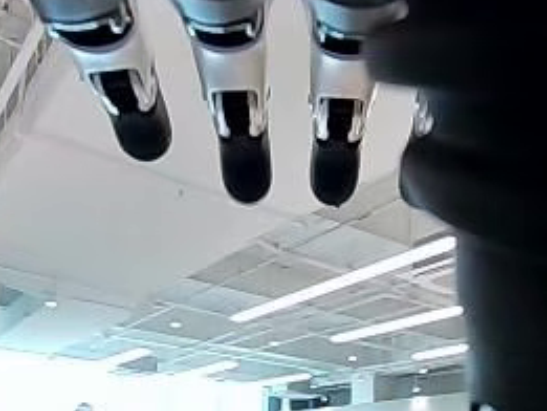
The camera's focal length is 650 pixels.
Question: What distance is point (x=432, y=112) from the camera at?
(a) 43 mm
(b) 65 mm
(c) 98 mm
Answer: (b)

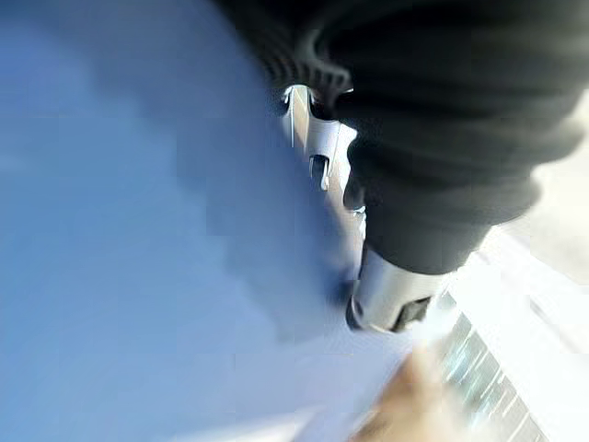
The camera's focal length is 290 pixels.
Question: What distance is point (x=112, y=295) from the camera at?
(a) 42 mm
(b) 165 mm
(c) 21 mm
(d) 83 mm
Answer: (d)

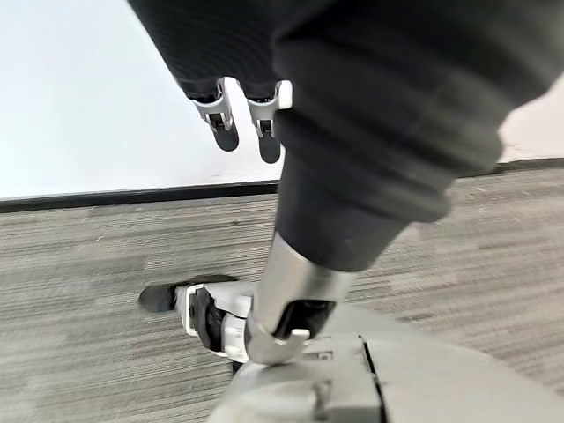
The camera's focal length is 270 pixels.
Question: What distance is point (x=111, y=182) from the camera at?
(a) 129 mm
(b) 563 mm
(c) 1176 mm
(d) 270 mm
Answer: (b)

